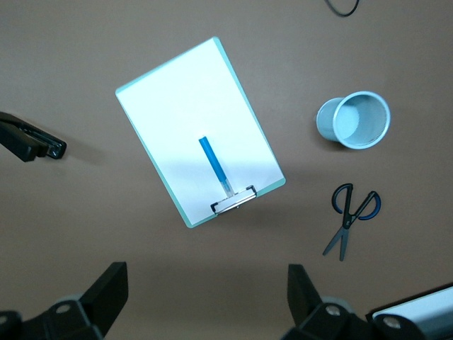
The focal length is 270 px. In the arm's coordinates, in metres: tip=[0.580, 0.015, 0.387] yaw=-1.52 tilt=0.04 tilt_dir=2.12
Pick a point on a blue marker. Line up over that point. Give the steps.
Blue marker: pixel (217, 169)
Going straight down, the gripper lands at: (226, 175)
Gap right in the image ≈ -0.017 m
Gap up in the image ≈ 0.014 m
Image right, in the arm's axes = (cos(yaw), sin(yaw)) = (cos(-1.52), sin(-1.52)) = (0.051, -0.999)
Image up, in the arm's axes = (-sin(yaw), cos(yaw)) = (0.999, 0.051)
Move = gap right · image right + gap up · image up = -0.017 · (0.051, -0.999) + 0.014 · (0.999, 0.051) = (0.013, 0.018) m
New position = tip + move = (0.580, 0.015) + (0.013, 0.018) = (0.593, 0.033) m
Length of the move = √(0.013² + 0.018²) = 0.022 m
Lined up before moving (within 0.02 m)? 0.022 ≥ 0.02, so no
